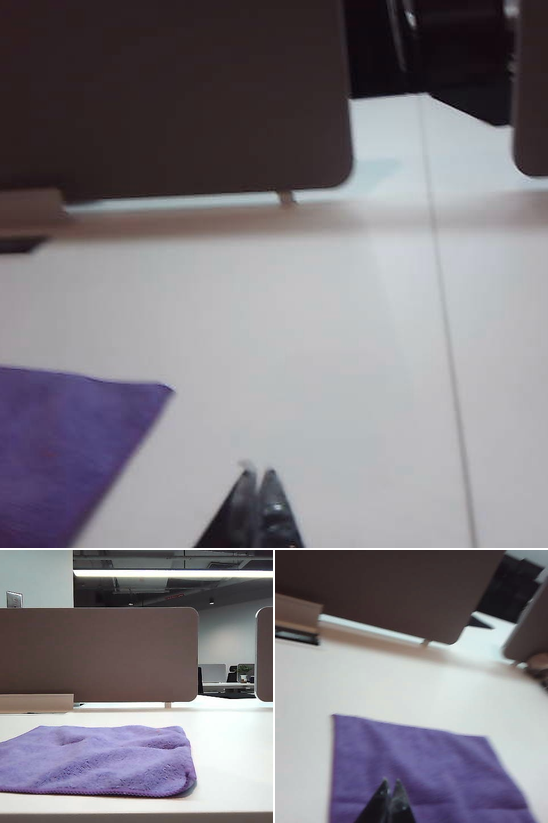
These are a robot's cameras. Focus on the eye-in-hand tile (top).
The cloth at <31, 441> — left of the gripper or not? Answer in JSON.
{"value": true}

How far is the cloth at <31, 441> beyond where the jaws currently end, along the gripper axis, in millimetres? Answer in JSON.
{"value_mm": 187}

